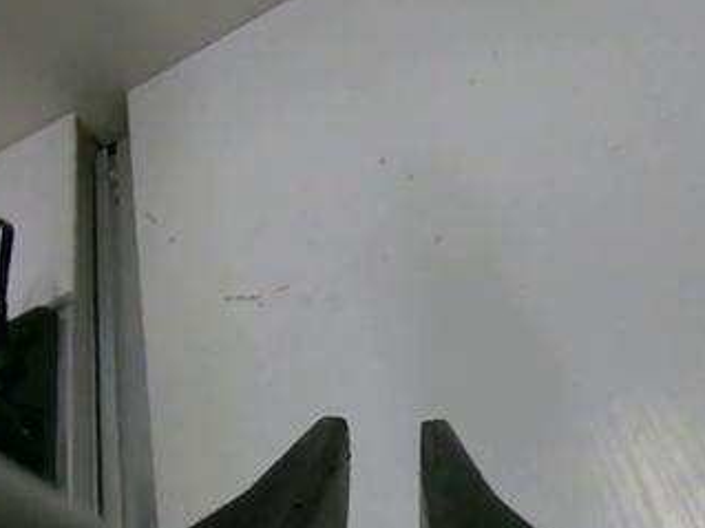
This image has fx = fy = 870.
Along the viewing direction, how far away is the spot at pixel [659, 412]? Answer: ~33 cm
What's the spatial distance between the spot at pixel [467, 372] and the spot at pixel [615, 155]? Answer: ~13 cm
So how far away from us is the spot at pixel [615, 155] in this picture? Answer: ~42 cm
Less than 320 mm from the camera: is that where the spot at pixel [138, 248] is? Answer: no
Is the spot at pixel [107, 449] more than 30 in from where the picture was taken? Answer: no
